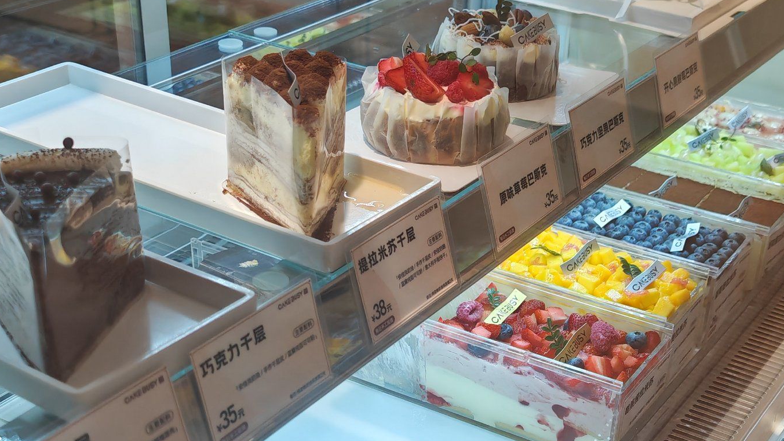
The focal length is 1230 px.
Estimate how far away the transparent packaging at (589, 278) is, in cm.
117.5
